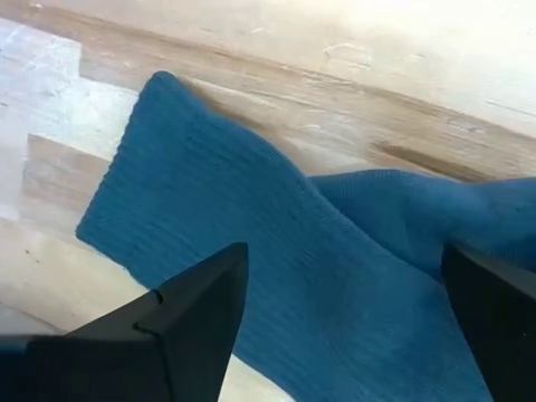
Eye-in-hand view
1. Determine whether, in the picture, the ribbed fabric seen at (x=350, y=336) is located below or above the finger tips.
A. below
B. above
A
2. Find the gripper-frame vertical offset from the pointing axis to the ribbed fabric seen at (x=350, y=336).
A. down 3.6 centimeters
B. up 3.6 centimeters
A
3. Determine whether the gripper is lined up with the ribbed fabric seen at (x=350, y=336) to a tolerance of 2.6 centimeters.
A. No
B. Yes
A
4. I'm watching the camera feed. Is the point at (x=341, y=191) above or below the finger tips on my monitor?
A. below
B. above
B
